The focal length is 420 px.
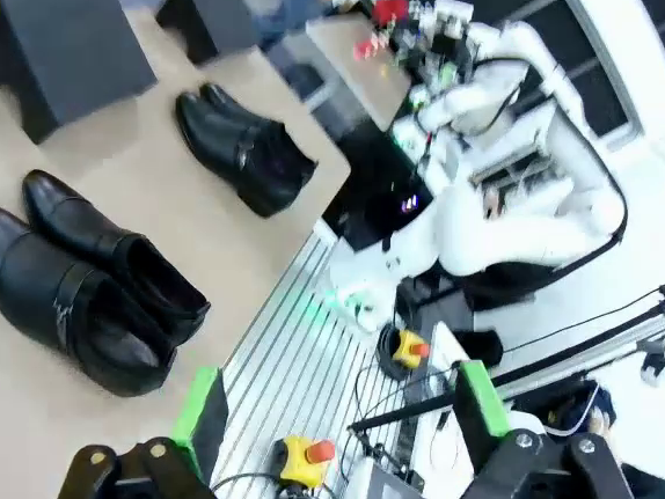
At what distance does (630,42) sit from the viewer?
9.149ft

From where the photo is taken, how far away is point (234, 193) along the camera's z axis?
704 mm

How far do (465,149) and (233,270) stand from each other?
8.319 ft

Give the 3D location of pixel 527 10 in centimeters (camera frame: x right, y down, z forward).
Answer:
(183.2, -227.8, 323.7)

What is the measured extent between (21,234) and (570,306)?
10.182 ft

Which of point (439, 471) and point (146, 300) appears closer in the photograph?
point (146, 300)

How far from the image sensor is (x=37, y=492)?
0.914ft

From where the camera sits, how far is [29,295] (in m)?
0.326

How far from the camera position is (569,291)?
9.092 feet

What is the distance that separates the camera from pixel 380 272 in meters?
0.962

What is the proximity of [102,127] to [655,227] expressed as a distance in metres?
3.354

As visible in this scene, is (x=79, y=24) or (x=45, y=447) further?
(x=79, y=24)

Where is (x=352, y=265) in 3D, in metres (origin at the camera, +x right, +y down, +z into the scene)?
(0.048, 0.039, 1.006)

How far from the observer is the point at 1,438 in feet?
0.912

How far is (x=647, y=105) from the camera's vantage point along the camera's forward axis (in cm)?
300.1

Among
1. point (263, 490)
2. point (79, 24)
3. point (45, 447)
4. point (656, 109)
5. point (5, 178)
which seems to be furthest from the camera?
point (656, 109)

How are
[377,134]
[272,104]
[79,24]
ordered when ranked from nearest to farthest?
[79,24] < [272,104] < [377,134]

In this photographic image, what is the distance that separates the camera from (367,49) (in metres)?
2.189

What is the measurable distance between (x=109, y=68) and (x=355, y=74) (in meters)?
1.504

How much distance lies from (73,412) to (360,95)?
1700 mm

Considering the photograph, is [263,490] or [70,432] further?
[263,490]

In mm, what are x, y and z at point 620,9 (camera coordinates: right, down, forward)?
(2555, -2173, 2679)

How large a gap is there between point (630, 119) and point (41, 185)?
454.9cm
